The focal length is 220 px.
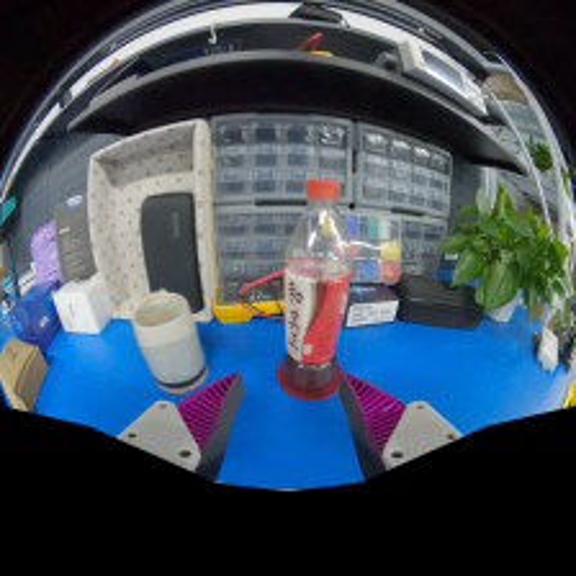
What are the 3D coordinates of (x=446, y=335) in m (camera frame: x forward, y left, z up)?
(0.349, -0.303, -0.095)

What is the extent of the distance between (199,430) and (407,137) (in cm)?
56.3

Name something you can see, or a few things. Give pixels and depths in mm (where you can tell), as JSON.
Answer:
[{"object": "bottle", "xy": [315, 289], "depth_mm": 192}, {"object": "blue desk", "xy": [104, 387]}, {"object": "plant", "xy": [515, 258]}, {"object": "cup", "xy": [168, 338], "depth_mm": 209}]

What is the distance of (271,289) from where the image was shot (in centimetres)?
40.9

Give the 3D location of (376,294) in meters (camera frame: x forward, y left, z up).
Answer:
(0.390, -0.160, -0.014)

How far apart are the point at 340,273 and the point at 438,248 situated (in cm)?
44.5

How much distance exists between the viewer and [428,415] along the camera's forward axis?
73 millimetres

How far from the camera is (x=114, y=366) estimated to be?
0.254m

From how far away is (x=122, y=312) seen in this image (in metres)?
0.381

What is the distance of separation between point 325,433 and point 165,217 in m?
0.371

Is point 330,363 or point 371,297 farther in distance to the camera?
point 371,297

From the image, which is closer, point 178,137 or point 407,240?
point 178,137

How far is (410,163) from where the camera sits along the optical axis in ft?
1.254

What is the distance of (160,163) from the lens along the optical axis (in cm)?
32.7

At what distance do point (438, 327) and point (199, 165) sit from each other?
0.516m

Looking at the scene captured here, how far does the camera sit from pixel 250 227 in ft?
1.378

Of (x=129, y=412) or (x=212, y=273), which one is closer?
(x=129, y=412)

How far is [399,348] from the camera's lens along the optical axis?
32.9 centimetres
